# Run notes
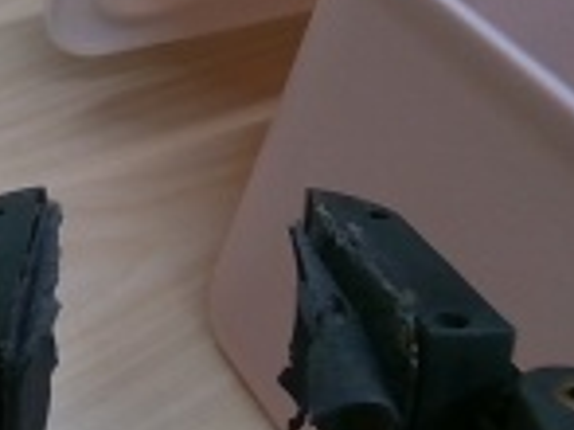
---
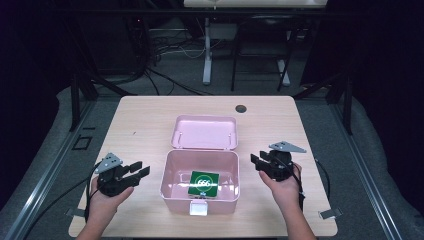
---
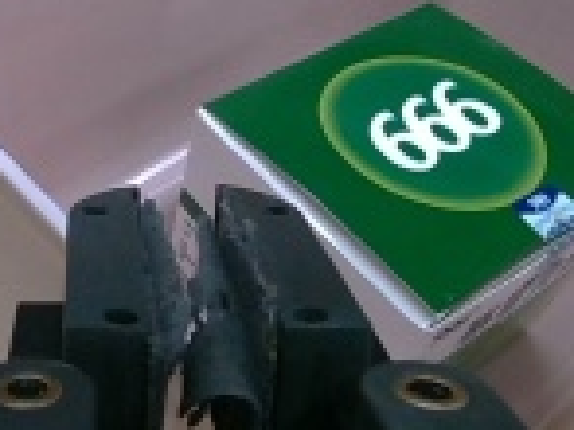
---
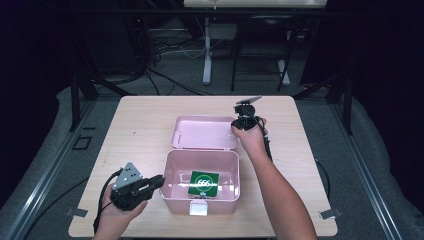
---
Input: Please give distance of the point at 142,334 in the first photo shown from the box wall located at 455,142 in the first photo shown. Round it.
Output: 5 inches
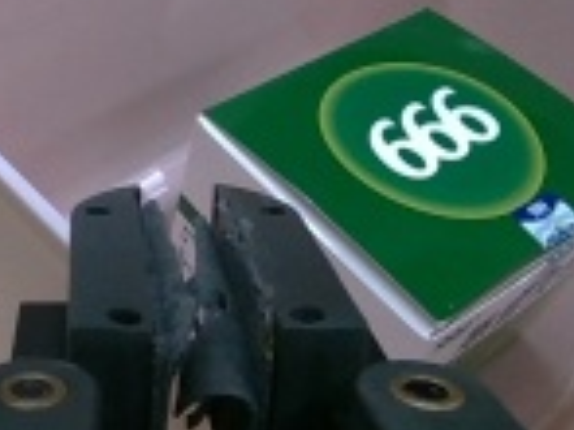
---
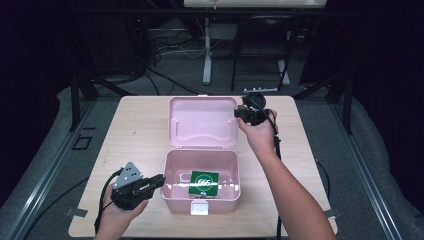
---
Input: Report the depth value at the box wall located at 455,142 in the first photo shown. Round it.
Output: 6 inches
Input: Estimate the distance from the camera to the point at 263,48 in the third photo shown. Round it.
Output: 11 inches
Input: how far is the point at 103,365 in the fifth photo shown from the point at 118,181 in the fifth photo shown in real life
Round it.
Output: 8 inches
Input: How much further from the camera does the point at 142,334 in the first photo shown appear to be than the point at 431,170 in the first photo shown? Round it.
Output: 3 inches
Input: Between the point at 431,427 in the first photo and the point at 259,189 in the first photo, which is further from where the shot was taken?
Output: the point at 259,189 in the first photo
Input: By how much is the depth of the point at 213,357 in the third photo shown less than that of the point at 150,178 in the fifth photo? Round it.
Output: 8 inches
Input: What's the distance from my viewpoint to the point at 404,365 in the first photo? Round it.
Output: 3 inches
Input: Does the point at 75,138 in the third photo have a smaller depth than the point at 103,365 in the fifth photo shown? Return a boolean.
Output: false
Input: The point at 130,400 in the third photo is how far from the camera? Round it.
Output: 3 inches
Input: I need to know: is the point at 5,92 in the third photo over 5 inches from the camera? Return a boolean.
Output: true
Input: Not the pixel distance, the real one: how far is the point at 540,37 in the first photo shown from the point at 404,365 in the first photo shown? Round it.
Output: 8 inches
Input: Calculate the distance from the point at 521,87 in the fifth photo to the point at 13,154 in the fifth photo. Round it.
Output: 5 inches
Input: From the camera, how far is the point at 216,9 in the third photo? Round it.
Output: 10 inches
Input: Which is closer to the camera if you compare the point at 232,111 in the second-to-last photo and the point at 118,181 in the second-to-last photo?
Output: the point at 232,111 in the second-to-last photo
